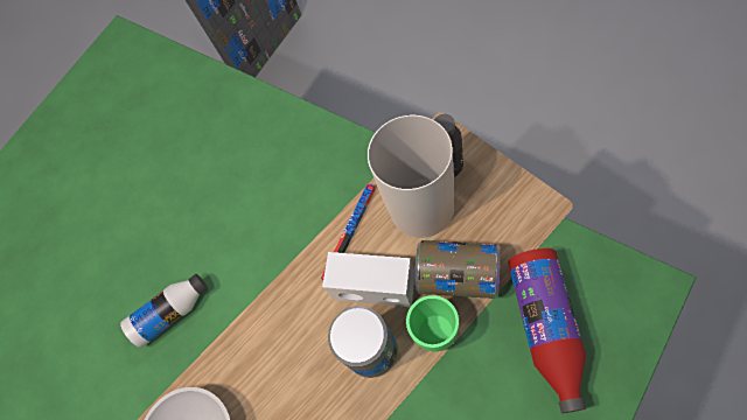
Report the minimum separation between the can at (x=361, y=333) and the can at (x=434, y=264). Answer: ~6.2 cm
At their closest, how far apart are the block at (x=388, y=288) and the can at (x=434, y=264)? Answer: ~0.7 cm
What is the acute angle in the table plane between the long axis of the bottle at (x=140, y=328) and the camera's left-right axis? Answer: ~37 degrees
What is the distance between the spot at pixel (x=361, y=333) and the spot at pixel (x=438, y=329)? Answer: ~13.7 cm
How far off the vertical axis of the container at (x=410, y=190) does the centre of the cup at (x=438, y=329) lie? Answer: ~19.0 cm
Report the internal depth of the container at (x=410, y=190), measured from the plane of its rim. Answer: ~17.4 cm
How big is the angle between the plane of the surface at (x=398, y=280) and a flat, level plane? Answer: ~0 degrees
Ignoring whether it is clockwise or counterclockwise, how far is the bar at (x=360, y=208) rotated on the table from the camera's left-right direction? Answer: ~65 degrees
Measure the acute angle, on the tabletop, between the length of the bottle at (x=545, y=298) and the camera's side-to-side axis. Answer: ~82 degrees
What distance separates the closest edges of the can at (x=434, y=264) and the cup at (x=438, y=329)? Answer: ~1.4 cm
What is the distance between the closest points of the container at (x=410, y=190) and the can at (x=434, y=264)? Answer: ~1.8 cm
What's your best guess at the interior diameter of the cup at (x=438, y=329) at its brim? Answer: ~5.9 cm
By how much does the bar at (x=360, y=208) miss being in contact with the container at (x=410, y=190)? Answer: ~3.1 cm
